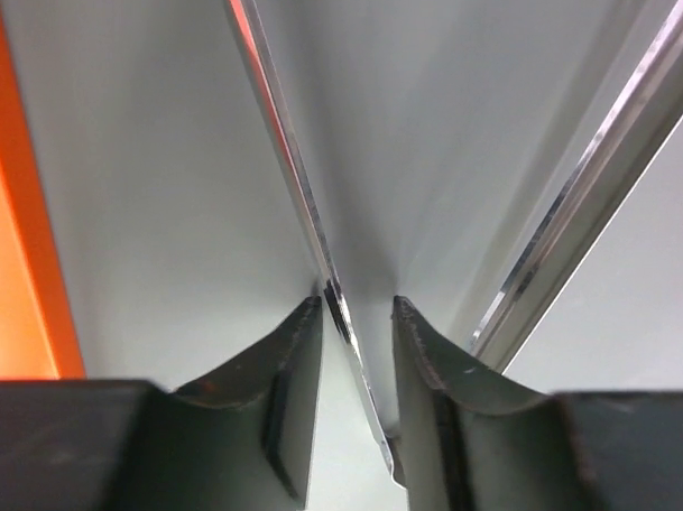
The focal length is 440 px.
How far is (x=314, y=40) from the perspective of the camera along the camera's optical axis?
10.6 centimetres

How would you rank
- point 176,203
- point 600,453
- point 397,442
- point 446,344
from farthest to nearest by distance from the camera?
point 397,442 > point 176,203 > point 446,344 > point 600,453

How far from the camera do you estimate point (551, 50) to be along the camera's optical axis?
0.374 feet

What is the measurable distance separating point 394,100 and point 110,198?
0.270ft

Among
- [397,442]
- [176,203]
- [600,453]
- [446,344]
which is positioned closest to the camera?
[600,453]

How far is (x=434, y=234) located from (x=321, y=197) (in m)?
0.040

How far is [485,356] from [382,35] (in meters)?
0.130

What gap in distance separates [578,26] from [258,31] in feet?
0.271

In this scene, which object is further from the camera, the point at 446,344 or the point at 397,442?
the point at 397,442

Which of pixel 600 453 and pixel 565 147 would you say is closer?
pixel 600 453

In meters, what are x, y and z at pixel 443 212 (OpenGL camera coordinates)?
(0.032, 0.014, -0.138)

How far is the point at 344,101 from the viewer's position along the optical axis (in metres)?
0.115

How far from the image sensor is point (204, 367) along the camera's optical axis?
0.532 feet

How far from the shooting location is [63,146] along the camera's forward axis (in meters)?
0.112

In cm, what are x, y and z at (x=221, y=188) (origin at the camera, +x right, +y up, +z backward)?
(-3.4, 1.9, -12.4)

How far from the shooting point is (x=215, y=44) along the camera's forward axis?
0.340ft

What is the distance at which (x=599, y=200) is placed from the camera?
143 mm

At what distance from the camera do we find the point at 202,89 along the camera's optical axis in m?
0.109

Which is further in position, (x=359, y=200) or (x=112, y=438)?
(x=359, y=200)

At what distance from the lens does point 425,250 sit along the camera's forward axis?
0.146 m

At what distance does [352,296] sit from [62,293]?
0.091 m

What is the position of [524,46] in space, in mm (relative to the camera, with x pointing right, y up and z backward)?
(48, 55, -113)

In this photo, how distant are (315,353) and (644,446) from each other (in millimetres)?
97
